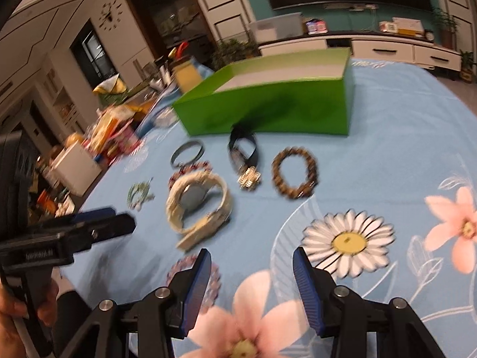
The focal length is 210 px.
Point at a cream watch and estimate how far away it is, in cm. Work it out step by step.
Position in the image: (205, 180)
Edge pixels: (188, 174), (209, 236)
Span in the image = √((209 − 188)² + (236 − 174)²) = 65 px
Actual span ≈ 6.4 cm
Depth = focal length × actual span ÷ span in the image = 210 × 6.4 ÷ 65 = 20.7 cm
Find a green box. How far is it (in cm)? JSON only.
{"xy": [299, 91], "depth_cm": 20.2}
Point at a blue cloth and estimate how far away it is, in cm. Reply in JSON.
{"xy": [414, 144], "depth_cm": 17.9}
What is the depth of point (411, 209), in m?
0.138
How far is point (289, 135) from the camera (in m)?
0.256
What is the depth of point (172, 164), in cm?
30.5
